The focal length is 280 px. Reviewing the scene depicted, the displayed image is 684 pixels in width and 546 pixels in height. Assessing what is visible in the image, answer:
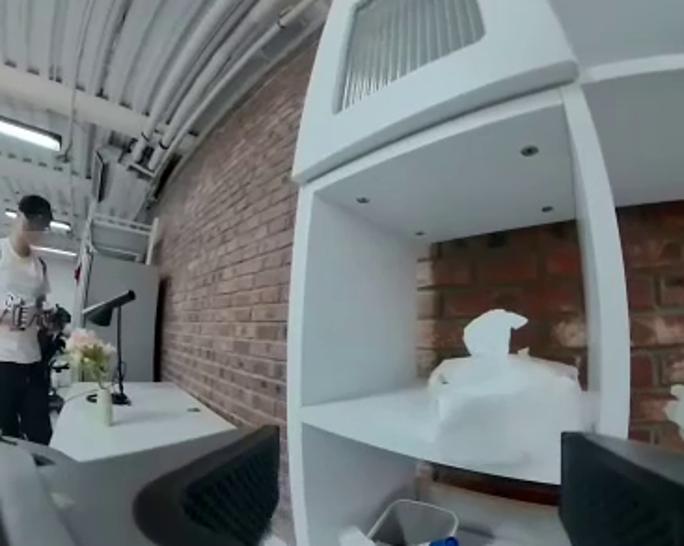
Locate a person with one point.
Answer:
(13,327)

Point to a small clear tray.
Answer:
[397,537]

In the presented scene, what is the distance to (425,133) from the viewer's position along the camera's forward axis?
0.718 ft

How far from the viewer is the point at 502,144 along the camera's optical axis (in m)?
0.196

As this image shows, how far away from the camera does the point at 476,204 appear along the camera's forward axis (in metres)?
0.303

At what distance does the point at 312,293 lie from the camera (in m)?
0.303

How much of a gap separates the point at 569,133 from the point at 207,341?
1436 mm

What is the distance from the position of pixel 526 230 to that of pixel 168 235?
258.4 centimetres

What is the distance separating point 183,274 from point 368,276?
67.34 inches

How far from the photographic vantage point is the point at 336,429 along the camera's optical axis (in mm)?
233

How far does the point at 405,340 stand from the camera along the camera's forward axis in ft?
1.339

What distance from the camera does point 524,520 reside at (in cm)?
24.4

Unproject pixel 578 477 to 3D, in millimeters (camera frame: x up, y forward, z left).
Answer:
(-60, 49, -64)

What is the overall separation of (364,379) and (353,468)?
0.112 meters

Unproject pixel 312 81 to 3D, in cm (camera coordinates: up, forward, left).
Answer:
(26.3, 36.2, 5.2)

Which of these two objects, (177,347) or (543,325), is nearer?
(543,325)

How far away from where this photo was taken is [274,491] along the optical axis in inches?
3.00

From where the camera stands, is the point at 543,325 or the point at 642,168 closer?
the point at 642,168

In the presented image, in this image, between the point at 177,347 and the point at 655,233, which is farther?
the point at 177,347
